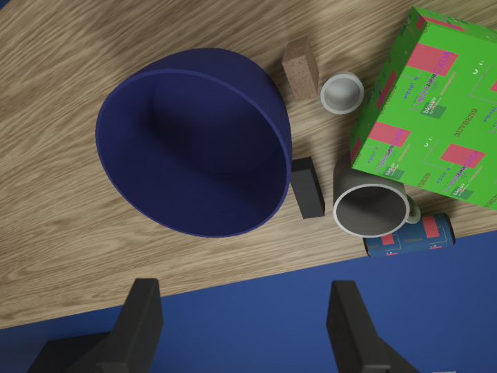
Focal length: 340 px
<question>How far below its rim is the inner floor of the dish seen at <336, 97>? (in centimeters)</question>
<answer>1.4 cm</answer>
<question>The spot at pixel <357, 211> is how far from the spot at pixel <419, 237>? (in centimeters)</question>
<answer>10.5 cm</answer>
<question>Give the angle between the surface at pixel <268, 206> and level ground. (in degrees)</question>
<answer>88°</answer>
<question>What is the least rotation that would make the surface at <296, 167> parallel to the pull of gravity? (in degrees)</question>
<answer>1°</answer>
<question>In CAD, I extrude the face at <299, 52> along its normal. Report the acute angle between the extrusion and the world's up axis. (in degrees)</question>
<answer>89°</answer>
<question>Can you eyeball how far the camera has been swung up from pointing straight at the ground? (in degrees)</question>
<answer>40°</answer>
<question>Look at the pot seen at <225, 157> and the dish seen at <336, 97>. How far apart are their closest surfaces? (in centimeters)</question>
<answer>4.8 cm</answer>
